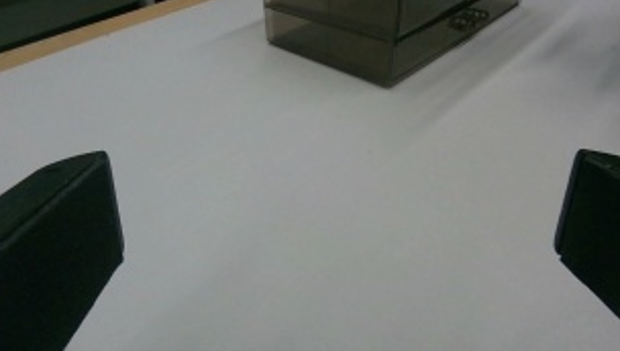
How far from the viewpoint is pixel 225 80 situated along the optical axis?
1.159ft

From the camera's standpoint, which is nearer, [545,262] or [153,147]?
[545,262]

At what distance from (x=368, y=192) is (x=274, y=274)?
0.073 m

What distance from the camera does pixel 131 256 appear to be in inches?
8.41

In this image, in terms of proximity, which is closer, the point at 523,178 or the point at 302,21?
the point at 523,178

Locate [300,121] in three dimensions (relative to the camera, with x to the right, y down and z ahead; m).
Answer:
(-0.006, -0.037, 0.303)

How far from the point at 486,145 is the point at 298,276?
15.0 cm

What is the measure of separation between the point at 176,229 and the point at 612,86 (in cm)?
32.4

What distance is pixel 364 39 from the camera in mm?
323

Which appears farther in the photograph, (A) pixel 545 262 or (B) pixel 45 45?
(B) pixel 45 45

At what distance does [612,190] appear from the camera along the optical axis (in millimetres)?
77

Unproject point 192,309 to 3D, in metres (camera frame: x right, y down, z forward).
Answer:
(-0.051, 0.058, 0.190)

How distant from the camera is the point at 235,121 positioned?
0.306 meters

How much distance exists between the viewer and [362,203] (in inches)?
9.41

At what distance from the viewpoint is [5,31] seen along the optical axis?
143.6 centimetres

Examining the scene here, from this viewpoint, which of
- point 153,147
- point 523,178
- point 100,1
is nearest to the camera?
point 523,178

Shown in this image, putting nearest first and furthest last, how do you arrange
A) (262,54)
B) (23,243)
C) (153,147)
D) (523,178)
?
(23,243) → (523,178) → (153,147) → (262,54)

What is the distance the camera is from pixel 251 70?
0.367m

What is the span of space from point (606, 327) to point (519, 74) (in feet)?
0.739

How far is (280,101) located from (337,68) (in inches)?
2.43

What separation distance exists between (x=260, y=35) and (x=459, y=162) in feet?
0.802

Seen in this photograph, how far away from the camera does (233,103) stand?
1.070ft

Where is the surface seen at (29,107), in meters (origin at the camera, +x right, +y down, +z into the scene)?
(-0.213, -0.052, 0.333)
